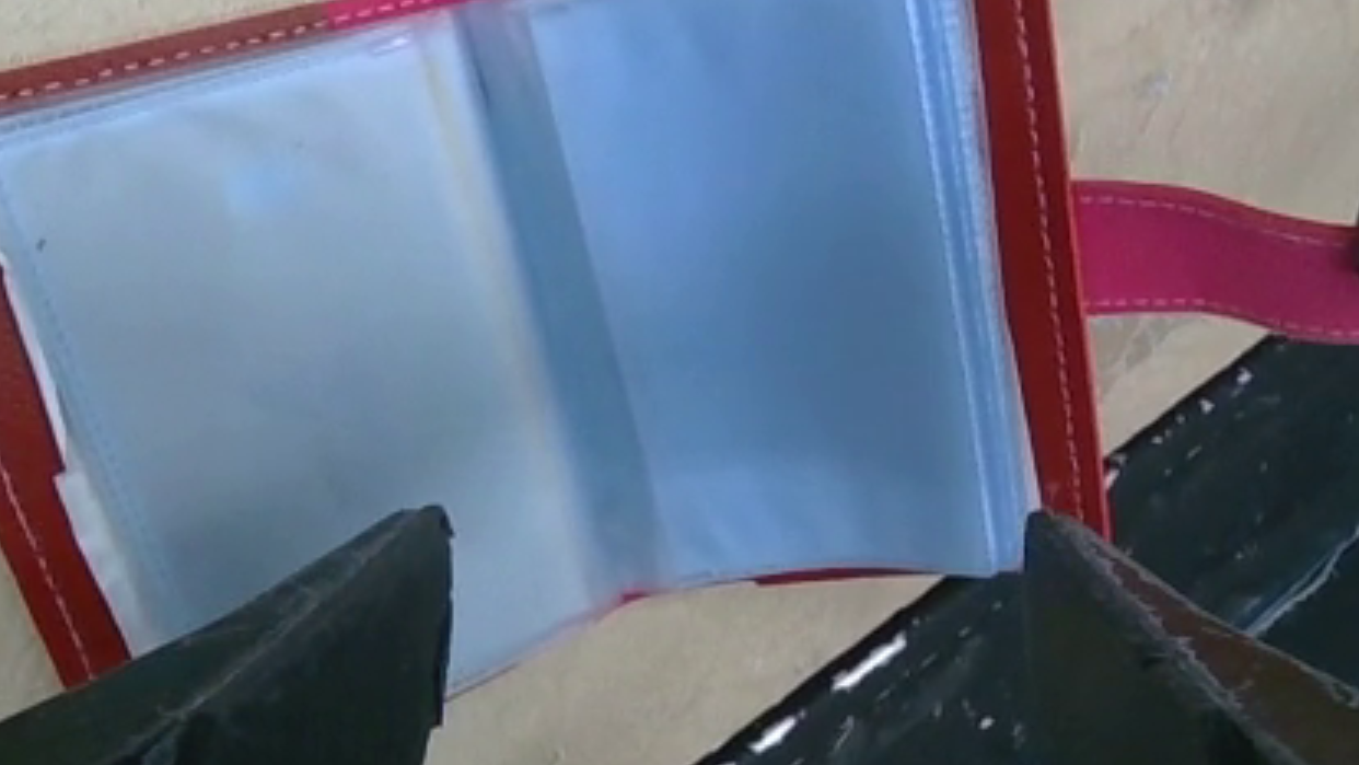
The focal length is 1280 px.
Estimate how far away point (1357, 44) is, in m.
0.302
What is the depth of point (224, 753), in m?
0.088
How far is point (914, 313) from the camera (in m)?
0.175
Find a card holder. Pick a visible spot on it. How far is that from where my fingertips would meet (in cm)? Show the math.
Where the fingertips would meet: at (731, 541), depth: about 14.8 cm
Card holder: at (602, 267), depth: about 19.0 cm
Forward = object depth - fingertip depth = 19.0 - 14.8 = 4.2 cm
Right of the fingertips: about -2.1 cm
Down from the fingertips: about -3.4 cm
Straight-line distance = sqrt(forward^2 + right^2 + down^2) = sqrt(4.2^2 + (-2.1)^2 + (-3.4)^2) = 5.8 cm
